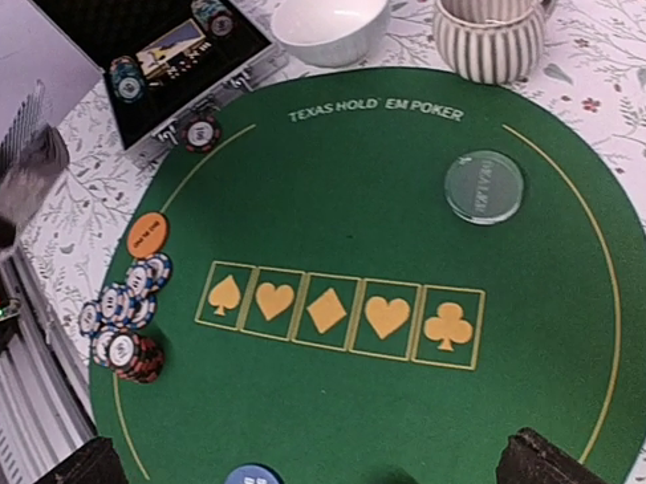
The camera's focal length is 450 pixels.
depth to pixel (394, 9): 454 millimetres
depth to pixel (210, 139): 435 millimetres
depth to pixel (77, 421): 365 millimetres
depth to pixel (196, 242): 399 millimetres
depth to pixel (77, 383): 384 millimetres
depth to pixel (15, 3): 489 millimetres
